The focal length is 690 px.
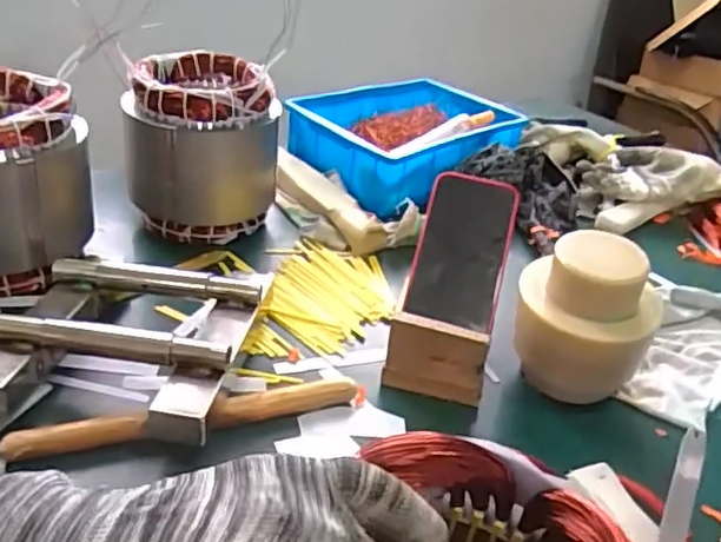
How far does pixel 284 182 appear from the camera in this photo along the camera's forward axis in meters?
0.816

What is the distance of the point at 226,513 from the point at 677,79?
1818 mm

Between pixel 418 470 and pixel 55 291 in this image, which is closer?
pixel 418 470

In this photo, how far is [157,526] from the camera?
209mm

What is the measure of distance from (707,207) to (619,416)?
0.473 m

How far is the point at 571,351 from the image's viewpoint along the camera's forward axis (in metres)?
0.538

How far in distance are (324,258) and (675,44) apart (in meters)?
1.417

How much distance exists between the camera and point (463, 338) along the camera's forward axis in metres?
0.537

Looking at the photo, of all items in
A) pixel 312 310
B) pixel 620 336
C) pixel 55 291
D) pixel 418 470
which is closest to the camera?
pixel 418 470

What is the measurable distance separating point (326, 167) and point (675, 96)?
48.74 inches

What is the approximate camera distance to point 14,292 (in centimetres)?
60.5

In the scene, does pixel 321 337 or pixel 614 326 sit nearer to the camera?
pixel 614 326

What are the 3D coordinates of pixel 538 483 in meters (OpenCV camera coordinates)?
(0.073, 0.087, 0.281)

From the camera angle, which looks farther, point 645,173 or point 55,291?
point 645,173

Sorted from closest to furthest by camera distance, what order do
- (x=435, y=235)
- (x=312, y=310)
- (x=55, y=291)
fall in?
(x=55, y=291)
(x=312, y=310)
(x=435, y=235)

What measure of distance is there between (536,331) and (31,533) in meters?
0.422

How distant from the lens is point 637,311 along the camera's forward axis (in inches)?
20.91

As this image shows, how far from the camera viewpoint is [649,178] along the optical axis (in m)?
0.905

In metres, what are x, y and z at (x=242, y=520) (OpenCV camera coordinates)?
(-0.036, 0.075, 0.207)

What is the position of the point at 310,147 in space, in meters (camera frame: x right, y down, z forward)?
(-0.062, -0.154, 0.861)

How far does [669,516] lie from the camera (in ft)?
1.460

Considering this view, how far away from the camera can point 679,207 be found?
93.2 cm

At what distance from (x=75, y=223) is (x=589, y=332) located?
0.446 m
